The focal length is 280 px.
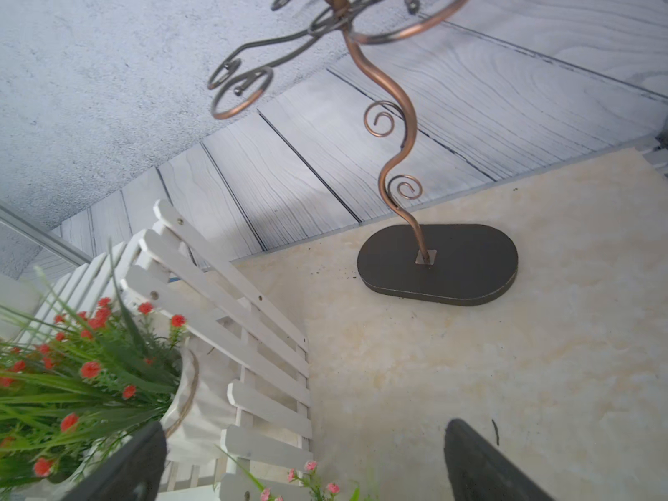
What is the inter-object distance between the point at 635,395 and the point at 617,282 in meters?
0.109

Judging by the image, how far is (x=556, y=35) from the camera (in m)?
0.338

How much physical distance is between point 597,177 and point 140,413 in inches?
22.13

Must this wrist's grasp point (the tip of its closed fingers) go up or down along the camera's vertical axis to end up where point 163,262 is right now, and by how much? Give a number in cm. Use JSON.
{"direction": "up", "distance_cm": 4.6}

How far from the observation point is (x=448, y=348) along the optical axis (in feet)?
1.146

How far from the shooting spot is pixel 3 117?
1.455ft

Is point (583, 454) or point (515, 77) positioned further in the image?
point (515, 77)

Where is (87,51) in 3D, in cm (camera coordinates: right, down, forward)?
(-34.9, -26.3, 37.7)

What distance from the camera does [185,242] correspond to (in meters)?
0.250

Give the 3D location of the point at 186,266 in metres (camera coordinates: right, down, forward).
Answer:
(-0.131, 0.014, 0.235)

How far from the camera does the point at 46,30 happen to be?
1.177 ft

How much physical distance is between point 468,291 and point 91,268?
1.402ft

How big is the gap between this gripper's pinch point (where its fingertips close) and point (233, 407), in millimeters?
194

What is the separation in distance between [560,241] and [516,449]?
0.233 metres

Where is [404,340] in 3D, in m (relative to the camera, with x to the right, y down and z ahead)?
(0.091, 0.112, 0.376)

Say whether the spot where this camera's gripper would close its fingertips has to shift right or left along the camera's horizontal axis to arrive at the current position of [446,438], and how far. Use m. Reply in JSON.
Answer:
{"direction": "right", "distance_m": 0.045}

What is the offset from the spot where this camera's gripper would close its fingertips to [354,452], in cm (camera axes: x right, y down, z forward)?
(3.1, 16.7, 23.1)

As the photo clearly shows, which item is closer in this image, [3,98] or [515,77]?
[515,77]

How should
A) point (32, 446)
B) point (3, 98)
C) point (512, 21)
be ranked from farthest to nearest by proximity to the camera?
point (3, 98) → point (512, 21) → point (32, 446)

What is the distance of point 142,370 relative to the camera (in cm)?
19.1

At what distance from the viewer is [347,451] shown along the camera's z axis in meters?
0.326

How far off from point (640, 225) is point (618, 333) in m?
0.129

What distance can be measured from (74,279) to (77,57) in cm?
32.6

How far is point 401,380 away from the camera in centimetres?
34.8

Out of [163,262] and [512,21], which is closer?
[163,262]

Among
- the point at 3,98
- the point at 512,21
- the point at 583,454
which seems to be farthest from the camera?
the point at 3,98

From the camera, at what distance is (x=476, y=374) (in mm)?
323
